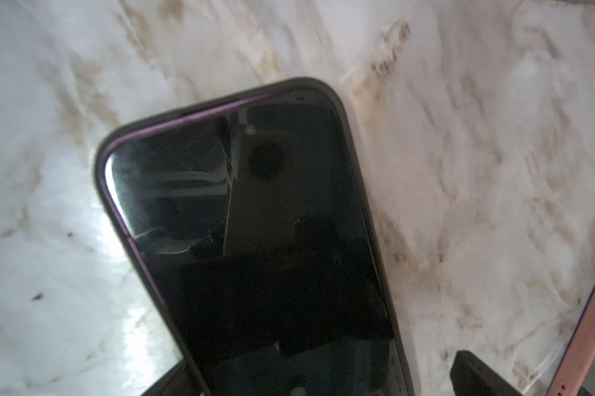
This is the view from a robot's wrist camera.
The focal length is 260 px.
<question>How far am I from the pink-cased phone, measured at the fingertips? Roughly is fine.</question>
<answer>Roughly 15cm.</answer>
